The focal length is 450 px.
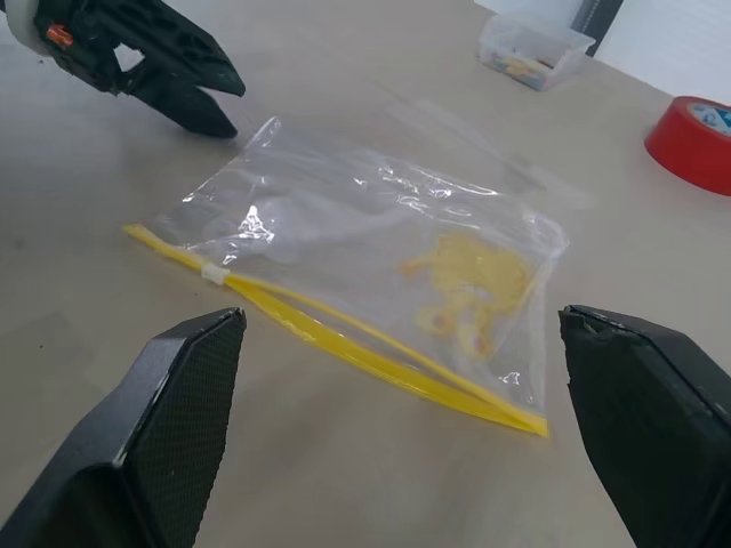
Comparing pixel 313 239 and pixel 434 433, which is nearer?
pixel 434 433

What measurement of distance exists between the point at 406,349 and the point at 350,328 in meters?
0.029

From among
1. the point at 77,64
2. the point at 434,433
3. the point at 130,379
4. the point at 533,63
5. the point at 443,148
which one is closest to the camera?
the point at 130,379

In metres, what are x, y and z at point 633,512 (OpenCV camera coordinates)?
(0.043, 0.037, 0.070)

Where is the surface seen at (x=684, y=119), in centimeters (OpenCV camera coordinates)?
(30.3, -14.9, 41.8)

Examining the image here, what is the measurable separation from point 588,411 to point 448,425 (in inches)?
4.61

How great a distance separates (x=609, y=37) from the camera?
0.816 m

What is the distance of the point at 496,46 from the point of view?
53.4cm

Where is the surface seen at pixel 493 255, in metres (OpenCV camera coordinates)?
(0.082, -0.014, 0.278)

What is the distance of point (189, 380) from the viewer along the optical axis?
7.1 centimetres

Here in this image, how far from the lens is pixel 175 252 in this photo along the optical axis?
227 millimetres

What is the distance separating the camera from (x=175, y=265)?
8.89 inches

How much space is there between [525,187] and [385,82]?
0.180m

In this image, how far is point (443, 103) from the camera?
427 mm

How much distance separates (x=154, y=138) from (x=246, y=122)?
65mm

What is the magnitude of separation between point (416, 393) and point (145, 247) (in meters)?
0.154

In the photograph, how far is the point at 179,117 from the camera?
286 mm

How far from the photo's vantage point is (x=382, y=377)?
0.205 m

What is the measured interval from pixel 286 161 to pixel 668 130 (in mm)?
378

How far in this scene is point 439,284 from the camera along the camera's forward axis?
0.829 feet

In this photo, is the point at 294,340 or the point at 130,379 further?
the point at 294,340

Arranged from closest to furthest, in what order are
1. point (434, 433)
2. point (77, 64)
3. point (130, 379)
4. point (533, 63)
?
point (130, 379) → point (434, 433) → point (77, 64) → point (533, 63)

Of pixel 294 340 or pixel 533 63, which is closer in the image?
pixel 294 340
